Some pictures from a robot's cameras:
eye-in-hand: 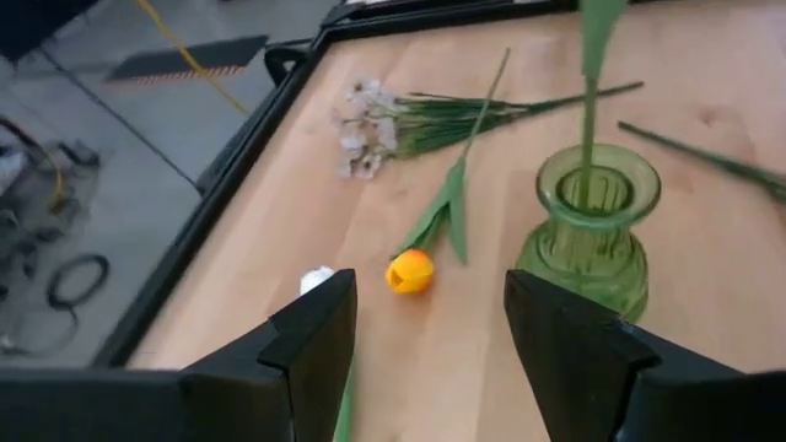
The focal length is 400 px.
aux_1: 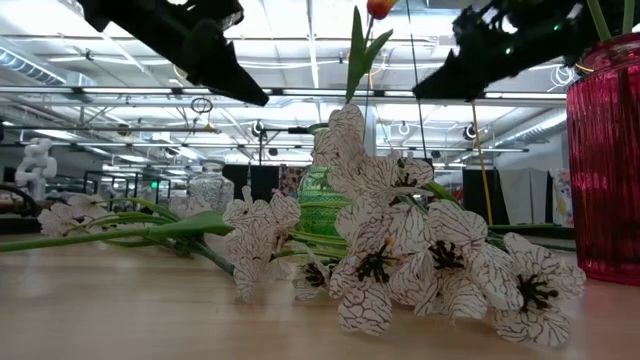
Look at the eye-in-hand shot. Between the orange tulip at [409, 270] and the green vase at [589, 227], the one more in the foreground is the green vase.
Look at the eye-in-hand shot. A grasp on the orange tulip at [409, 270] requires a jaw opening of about 3.7 centimetres.
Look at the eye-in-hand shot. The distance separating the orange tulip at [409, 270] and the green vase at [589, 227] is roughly 14.3 centimetres.
